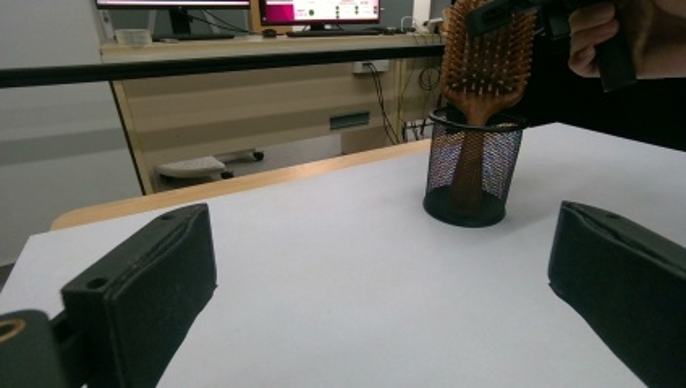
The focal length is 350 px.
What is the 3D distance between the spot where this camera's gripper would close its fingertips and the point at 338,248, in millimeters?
199

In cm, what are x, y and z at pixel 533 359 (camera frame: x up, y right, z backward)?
(-9.6, 11.0, -20.2)

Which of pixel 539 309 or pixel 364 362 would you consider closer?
pixel 364 362

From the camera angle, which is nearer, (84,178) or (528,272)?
(528,272)

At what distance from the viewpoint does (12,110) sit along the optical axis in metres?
1.034

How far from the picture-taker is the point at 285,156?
2.329 m

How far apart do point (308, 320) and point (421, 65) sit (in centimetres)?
168.2

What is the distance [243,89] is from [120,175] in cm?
54.5

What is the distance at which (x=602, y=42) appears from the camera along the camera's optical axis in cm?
31.5

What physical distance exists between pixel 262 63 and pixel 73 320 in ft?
3.642

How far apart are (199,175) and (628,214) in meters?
1.842

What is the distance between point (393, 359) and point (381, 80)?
158.0 centimetres

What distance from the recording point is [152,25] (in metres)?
1.893

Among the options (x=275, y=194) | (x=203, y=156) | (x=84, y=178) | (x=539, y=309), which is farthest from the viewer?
(x=203, y=156)

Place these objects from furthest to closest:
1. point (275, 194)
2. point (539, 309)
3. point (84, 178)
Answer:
point (84, 178)
point (275, 194)
point (539, 309)

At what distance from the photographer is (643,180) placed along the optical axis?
1.387 ft

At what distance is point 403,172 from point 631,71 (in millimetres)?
247

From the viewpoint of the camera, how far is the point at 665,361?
0.062m

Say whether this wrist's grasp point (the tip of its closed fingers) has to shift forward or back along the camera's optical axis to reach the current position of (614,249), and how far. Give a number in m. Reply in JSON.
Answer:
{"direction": "back", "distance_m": 0.044}

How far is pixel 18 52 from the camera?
98.3cm

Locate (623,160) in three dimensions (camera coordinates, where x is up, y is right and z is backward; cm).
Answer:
(4.6, 38.6, -48.0)

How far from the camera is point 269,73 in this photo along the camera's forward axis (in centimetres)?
139.8

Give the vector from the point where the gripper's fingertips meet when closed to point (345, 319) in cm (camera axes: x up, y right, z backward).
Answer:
(-7.6, -0.8, -12.0)

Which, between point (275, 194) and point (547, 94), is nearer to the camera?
point (275, 194)

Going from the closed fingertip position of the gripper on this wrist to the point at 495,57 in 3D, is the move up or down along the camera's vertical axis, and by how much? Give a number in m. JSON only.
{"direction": "up", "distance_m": 0.137}

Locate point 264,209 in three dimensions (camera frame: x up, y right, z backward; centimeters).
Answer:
(-1.6, -8.4, -37.5)

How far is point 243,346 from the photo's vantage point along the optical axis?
21.4 cm
